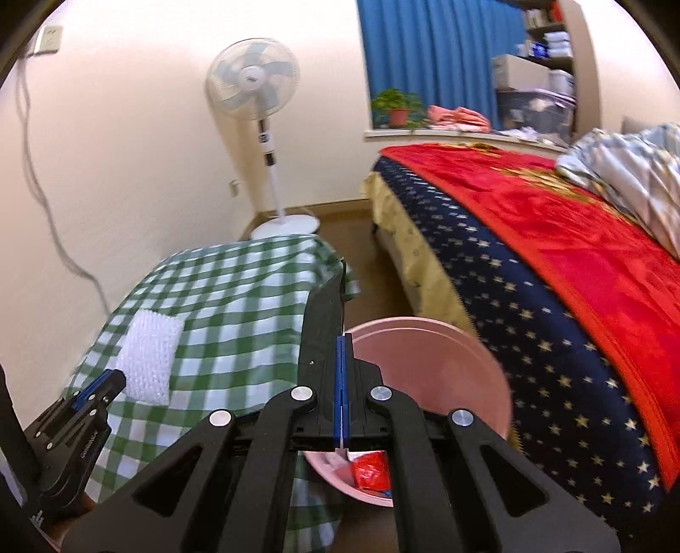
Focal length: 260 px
Q: Please report the distance between the lens and the surface at (x=232, y=69). Report lengths in centimetres.
A: 81.8 centimeters
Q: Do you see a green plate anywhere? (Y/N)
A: N
Q: The surface at (x=415, y=116) is how far from the camera, in centimetres?
A: 154.3 centimeters
